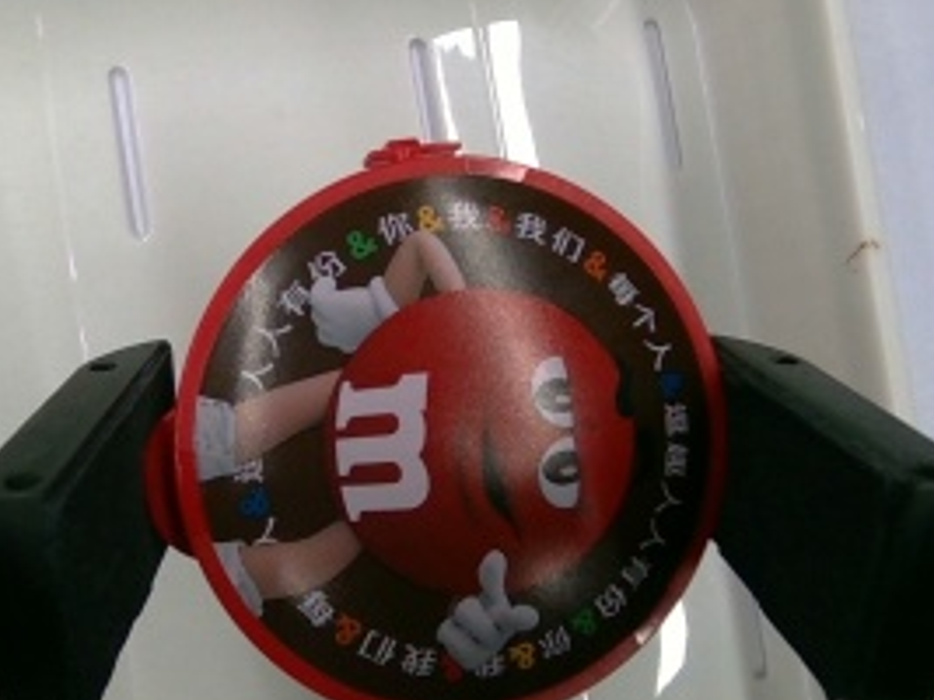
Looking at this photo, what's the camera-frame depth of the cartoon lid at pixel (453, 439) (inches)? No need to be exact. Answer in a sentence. The depth of the cartoon lid at pixel (453, 439) is 3 in.
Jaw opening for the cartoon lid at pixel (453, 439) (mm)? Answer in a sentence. The width of the cartoon lid at pixel (453, 439) is 60 mm.
